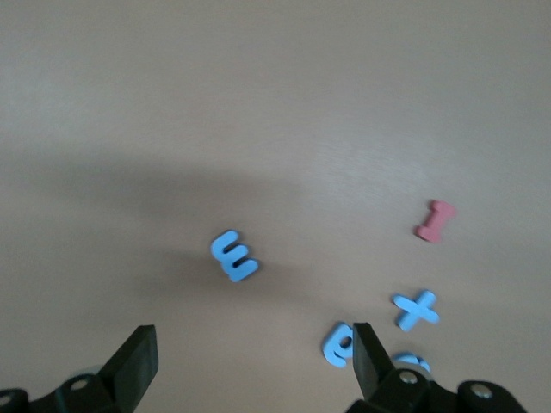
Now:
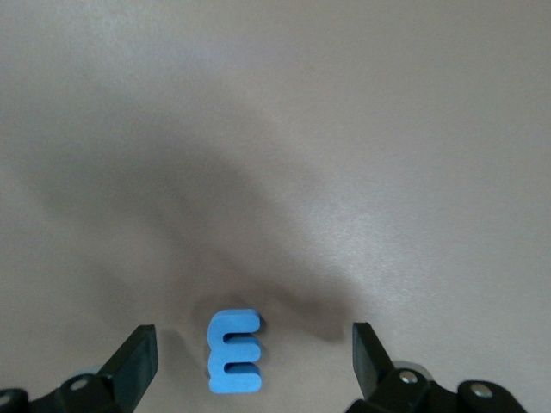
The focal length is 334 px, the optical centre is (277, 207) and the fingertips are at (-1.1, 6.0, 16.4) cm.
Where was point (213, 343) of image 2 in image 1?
[220, 257]
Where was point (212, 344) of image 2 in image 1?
[219, 257]
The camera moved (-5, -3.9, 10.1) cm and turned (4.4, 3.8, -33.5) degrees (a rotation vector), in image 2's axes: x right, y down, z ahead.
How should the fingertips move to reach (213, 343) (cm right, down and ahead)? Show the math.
Match in image 1: (220, 257)
Lens distortion: small
Without the rotation = (220, 257) rotated by (-4.4, -3.8, 33.5) degrees = (171, 236)
Disparity in y = 236 - 343 = -107 px
Pixels from centre = 236 - 207 = 29 px
Depth = (focal length * move down - pixels from centre * move ahead) / disparity = (334 * (-3.9) - 29 * 10.1) / (-107) = (-1302.6 - 292.9) / (-107) = -1595.5 / (-107) = 14.9 cm
Right of the camera = (x - centre x) * depth / focal length = (213 - 277) * 14.9 / 334 = -2.9 cm
Down from the camera = (y - centre y) * depth / focal length = (343 - 207) * 14.9 / 334 = 6.1 cm
Offset = (right, down, depth) - fingertips = (-2.9, 6.1, 14.9) - (-1.1, 6.0, 16.4) = (-1.8, 0.1, -1.5) cm
Between the fingers? yes
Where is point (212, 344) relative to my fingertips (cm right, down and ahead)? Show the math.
Match in image 1: (219, 257)
Lens distortion: small
Without the rotation = (219, 257) rotated by (-4.4, -3.8, 33.5) degrees = (170, 235)
Disparity in y = 235 - 344 = -109 px
Pixels from centre = 235 - 207 = 28 px
Depth = (focal length * move down - pixels from centre * move ahead) / disparity = (334 * (-3.9) - 28 * 10.1) / (-109) = (-1302.6 - 282.8) / (-109) = -1585.4 / (-109) = 14.5 cm
Right of the camera = (x - centre x) * depth / focal length = (212 - 277) * 14.5 / 334 = -2.8 cm
Down from the camera = (y - centre y) * depth / focal length = (344 - 207) * 14.5 / 334 = 5.9 cm
Offset = (right, down, depth) - fingertips = (-2.8, 5.9, 14.5) - (-1.1, 6.0, 16.4) = (-1.7, -0.1, -1.9) cm
Between the fingers? yes
